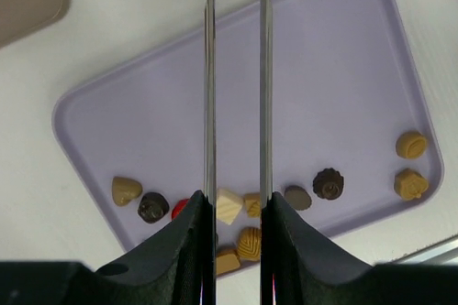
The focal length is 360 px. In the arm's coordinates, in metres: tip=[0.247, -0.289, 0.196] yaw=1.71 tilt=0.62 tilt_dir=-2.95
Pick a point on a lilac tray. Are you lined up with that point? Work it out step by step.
Lilac tray: at (348, 95)
Going straight down, the gripper lands at: (246, 128)
Error right in the image ~ 0.088 m
Error up in the image ~ 0.030 m
Image right, in the arm's axes = (cos(yaw), sin(yaw)) = (cos(1.71), sin(1.71)) = (-0.139, 0.990)
Image up, in the arm's axes = (-sin(yaw), cos(yaw)) = (-0.990, -0.139)
Move = error right * image right + error up * image up = 0.088 * (-0.139, 0.990) + 0.030 * (-0.990, -0.139) = (-0.042, 0.083) m
Goal = tip + move = (0.247, -0.289) + (-0.042, 0.083) = (0.205, -0.206) m
Distance to move = sqrt((-0.042)**2 + 0.083**2) = 0.093 m
Lined up (within 0.02 m)? 0.093 >= 0.02, so no
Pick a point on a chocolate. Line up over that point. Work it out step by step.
Chocolate: at (154, 206)
Going straight down, the gripper lands at: (246, 128)
Error right in the image ~ -0.084 m
Error up in the image ~ -0.072 m
Image right, in the arm's axes = (cos(yaw), sin(yaw)) = (cos(1.71), sin(1.71)) = (-0.139, 0.990)
Image up, in the arm's axes = (-sin(yaw), cos(yaw)) = (-0.990, -0.139)
Move = error right * image right + error up * image up = -0.084 * (-0.139, 0.990) + (-0.072) * (-0.990, -0.139) = (0.083, -0.073) m
Goal = tip + move = (0.247, -0.289) + (0.083, -0.073) = (0.330, -0.362) m
Distance to move = sqrt(0.083**2 + (-0.073)**2) = 0.111 m
Lined up before the move (within 0.02 m)? 0.111 >= 0.02, so no
